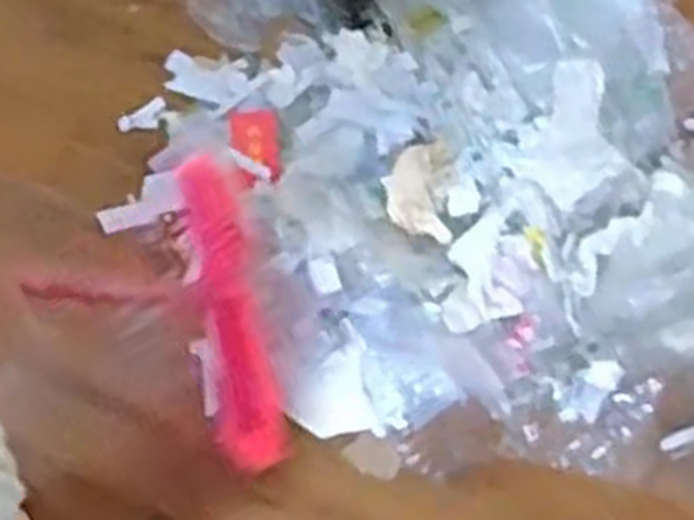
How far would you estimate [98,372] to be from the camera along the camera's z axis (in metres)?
1.322

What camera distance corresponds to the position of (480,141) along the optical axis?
130.6 centimetres

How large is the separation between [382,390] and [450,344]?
88 mm

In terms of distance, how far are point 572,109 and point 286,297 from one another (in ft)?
1.210

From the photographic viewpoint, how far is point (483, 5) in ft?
4.381

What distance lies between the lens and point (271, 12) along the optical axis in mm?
1337

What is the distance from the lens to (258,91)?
132.4cm

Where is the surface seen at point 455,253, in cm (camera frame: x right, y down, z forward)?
(11.1, -0.9, 128.0)

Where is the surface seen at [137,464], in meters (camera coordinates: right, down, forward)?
(-0.233, 0.226, 1.307)

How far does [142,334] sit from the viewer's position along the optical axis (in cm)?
131.0

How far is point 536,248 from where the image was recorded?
4.236 ft

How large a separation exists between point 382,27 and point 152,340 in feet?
1.420

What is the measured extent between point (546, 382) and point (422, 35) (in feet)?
1.317

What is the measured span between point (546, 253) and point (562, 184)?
7.8 centimetres

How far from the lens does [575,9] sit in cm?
135.9

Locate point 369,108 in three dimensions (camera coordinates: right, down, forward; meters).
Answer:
(0.022, -0.167, 1.299)

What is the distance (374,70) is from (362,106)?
0.143 feet

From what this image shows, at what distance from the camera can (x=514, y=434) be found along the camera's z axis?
1.356m
